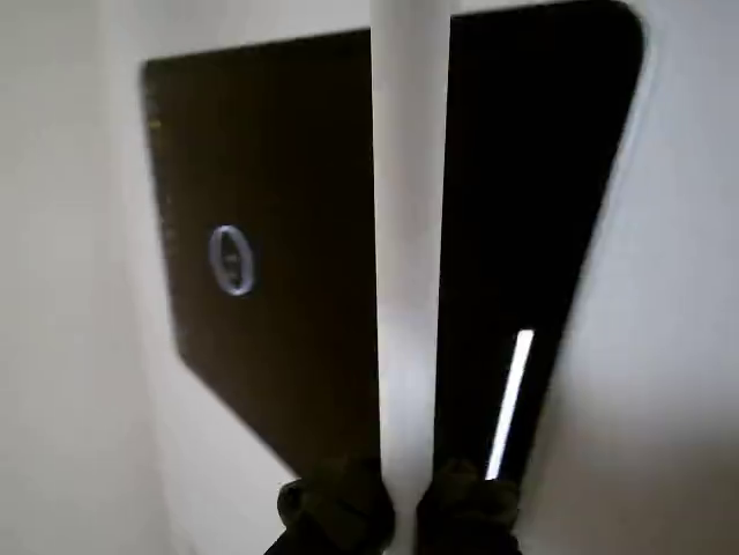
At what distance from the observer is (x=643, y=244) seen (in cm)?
7.6

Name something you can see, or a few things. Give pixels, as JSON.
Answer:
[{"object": "circle", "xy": [211, 260]}, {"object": "stylus", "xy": [410, 231]}]

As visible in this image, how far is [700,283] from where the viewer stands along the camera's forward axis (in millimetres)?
72

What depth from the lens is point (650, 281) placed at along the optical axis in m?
0.077
